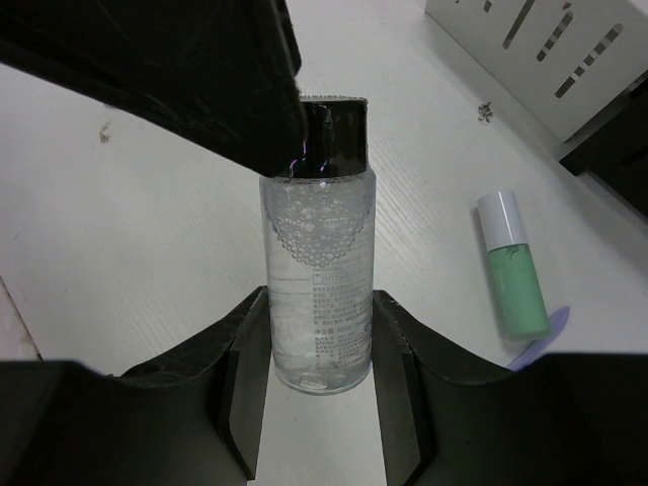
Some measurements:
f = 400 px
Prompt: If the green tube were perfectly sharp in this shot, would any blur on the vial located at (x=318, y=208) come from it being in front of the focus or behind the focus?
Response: in front of the focus

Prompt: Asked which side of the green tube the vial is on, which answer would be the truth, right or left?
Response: left

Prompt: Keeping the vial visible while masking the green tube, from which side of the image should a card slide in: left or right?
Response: right

